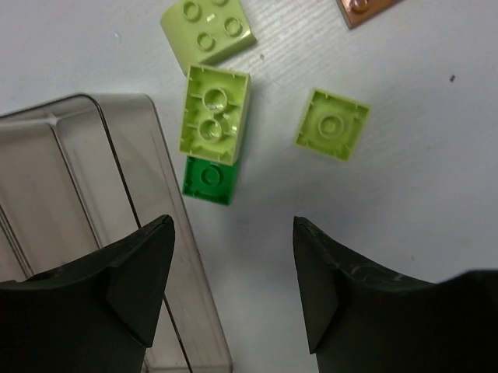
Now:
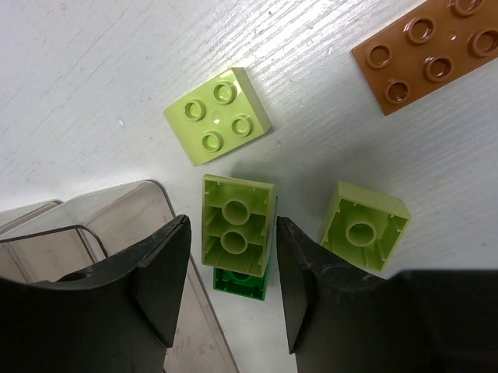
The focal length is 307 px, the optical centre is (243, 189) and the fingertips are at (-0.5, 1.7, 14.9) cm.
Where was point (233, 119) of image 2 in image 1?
[226, 20]
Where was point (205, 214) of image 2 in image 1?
[187, 104]
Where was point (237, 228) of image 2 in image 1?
[214, 117]
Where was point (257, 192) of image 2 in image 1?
[236, 80]
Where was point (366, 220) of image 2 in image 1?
[335, 113]
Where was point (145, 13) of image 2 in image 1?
out of view
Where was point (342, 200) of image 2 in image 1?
[316, 93]
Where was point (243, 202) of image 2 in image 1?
[222, 90]
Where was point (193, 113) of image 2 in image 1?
[190, 14]
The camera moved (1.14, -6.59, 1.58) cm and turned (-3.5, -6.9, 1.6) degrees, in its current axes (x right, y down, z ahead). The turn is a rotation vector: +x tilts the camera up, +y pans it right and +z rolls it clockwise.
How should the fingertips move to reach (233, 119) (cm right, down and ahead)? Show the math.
Match in image 1: (226, 20)
Lens distortion: small
Without the rotation = (226, 20) rotated by (3.5, 6.9, -1.6) degrees = (258, -5)
Parallax in y = -5 − 119 = -124 px
Pixels from centre = -5 − 189 = -194 px
Depth = (focal length × move down − pixels from centre × move ahead) / parallax = (307 × (-6.59) − (-194) × 1.58) / (-124) = (-2023.13 − (-306.52)) / (-124) = -1716.61 / (-124) = 13.8 cm
Right of the camera = (x − centre x) × depth / focal length = (233 − 243) × 13.8 / 307 = -0.4 cm
Down from the camera = (y − centre y) × depth / focal length = (119 − 189) × 13.8 / 307 = -3.1 cm
Offset = (right, down, depth) − fingertips = (-0.4, -3.1, 13.8) − (-0.5, 1.7, 14.9) = (0.1, -4.8, -1.1) cm
Would closing now pinch that exact spot? no
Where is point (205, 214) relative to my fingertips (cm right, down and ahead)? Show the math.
Match in image 1: (187, 104)
Lens distortion: small
Without the rotation = (187, 104) rotated by (3.5, 6.9, -1.6) degrees = (221, 86)
Parallax in y = 86 − 214 = -128 px
Pixels from centre = 86 − 189 = -103 px
Depth = (focal length × move down − pixels from centre × move ahead) / parallax = (307 × (-6.59) − (-103) × 1.58) / (-128) = (-2023.13 − (-162.74)) / (-128) = -1860.39 / (-128) = 14.5 cm
Right of the camera = (x − centre x) × depth / focal length = (205 − 243) × 14.5 / 307 = -1.8 cm
Down from the camera = (y − centre y) × depth / focal length = (214 − 189) × 14.5 / 307 = 1.2 cm
Offset = (right, down, depth) − fingertips = (-1.8, 1.2, 14.5) − (-0.5, 1.7, 14.9) = (-1.3, -0.5, -0.4) cm
Would closing now pinch that exact spot? yes
